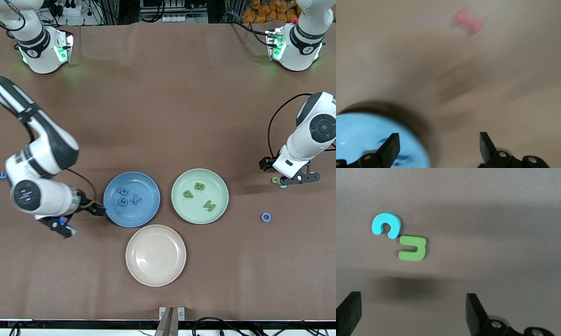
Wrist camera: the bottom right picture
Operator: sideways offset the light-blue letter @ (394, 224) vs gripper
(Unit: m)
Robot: left: 0.017
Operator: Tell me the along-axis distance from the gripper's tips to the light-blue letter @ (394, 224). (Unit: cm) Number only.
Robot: 1.3
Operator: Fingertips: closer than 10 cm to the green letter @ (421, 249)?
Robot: yes
